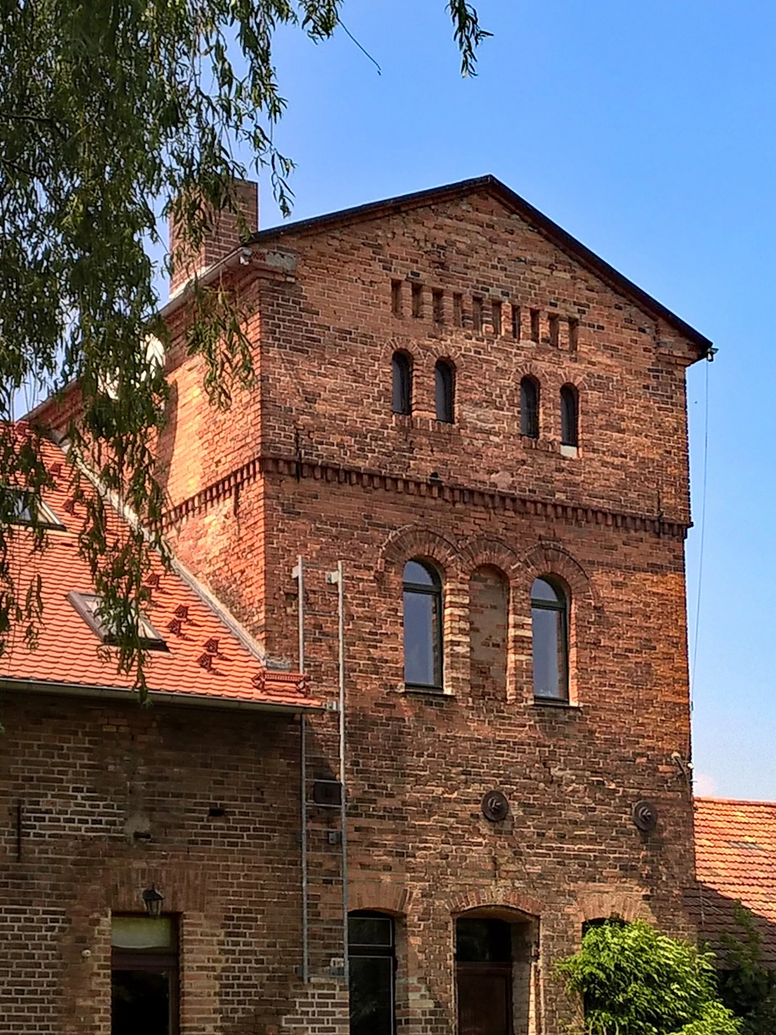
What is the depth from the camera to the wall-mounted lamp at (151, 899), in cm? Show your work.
Opposite edges: (153, 885), (153, 917)
True size parallel to the image plane ≈ 30.3 cm
Size in pixels = 917 - 885 = 32 px
Focal length ≈ 1980 px
Distance = focal length · true size / size in pixels = 1980 · 30.3 / 32 = 1874.8 cm
